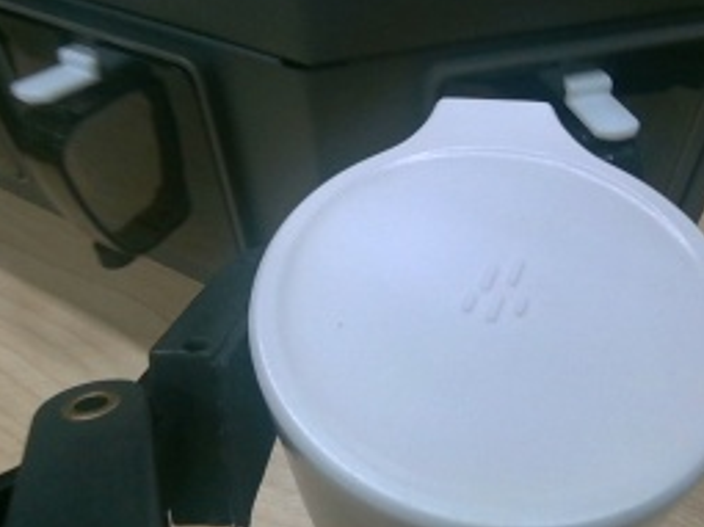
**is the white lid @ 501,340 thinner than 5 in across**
Yep.

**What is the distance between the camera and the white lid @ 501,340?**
0.067 m.

